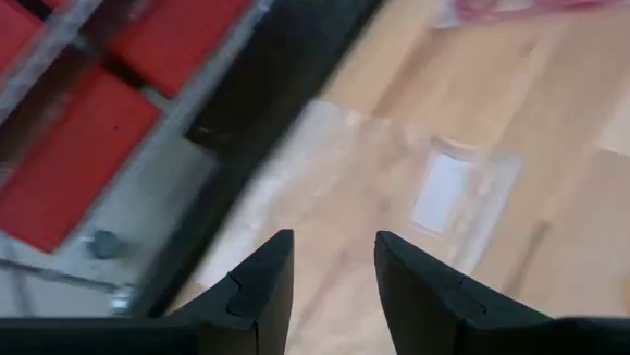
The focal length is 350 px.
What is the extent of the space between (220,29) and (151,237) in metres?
0.86

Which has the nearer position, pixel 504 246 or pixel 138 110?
pixel 504 246

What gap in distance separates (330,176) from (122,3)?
100.5 cm

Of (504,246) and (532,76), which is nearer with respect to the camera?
(504,246)

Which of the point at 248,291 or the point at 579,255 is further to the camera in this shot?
the point at 579,255

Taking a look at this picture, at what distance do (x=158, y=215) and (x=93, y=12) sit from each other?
2.727 ft

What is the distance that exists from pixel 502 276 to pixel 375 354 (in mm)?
75

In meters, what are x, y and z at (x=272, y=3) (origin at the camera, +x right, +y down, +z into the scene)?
(-0.085, -0.343, 0.701)

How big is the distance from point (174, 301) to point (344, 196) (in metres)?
0.15

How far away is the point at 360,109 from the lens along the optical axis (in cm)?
26.5

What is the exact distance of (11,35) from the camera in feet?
2.54

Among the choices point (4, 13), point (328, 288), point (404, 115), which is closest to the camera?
point (328, 288)

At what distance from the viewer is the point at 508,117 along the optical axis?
209 mm

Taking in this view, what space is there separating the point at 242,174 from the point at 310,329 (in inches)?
4.92

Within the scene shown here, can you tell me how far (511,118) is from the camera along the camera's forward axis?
0.21m

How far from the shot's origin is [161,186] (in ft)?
5.00

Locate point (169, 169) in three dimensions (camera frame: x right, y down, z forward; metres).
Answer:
(-0.638, -0.035, 1.522)

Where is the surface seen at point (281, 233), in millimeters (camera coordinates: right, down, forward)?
(-10, 16, 101)

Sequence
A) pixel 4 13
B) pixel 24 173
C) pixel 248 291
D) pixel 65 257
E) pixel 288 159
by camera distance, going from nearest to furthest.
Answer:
pixel 248 291 → pixel 288 159 → pixel 4 13 → pixel 24 173 → pixel 65 257

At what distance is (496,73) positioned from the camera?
0.743ft

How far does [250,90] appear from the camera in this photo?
1.948 ft

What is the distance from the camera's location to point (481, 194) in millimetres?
195

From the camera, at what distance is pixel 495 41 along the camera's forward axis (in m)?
0.24
